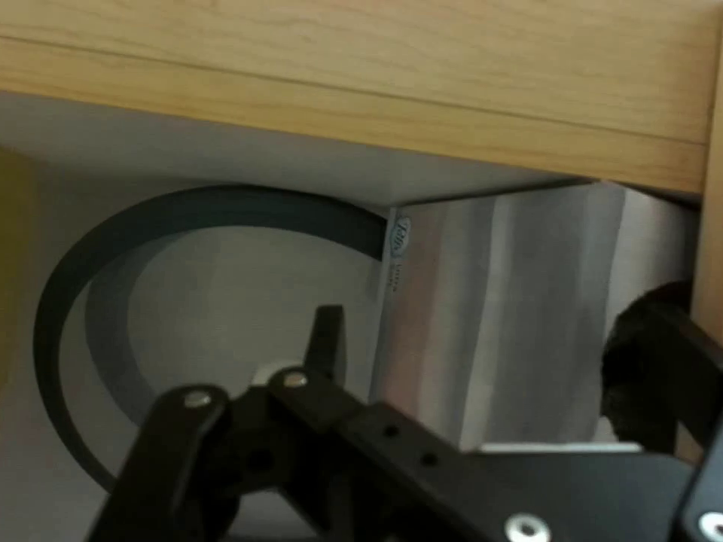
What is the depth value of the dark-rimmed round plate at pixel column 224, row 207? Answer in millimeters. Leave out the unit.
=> 271
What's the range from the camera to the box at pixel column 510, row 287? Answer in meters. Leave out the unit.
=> 0.193
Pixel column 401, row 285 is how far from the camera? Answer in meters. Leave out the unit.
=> 0.254
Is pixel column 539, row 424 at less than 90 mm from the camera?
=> No.
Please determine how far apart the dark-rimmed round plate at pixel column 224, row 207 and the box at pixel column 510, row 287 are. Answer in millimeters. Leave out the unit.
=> 147
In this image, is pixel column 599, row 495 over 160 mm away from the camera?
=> No.
